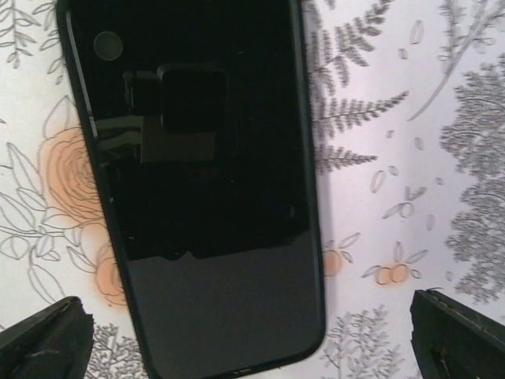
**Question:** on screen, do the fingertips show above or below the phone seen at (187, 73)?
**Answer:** below

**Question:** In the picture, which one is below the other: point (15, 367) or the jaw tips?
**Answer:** point (15, 367)

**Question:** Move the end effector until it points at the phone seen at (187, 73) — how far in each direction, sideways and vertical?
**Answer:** 22 millimeters to the left, then 60 millimeters up

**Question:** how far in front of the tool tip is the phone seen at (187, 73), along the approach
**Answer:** 43 millimeters

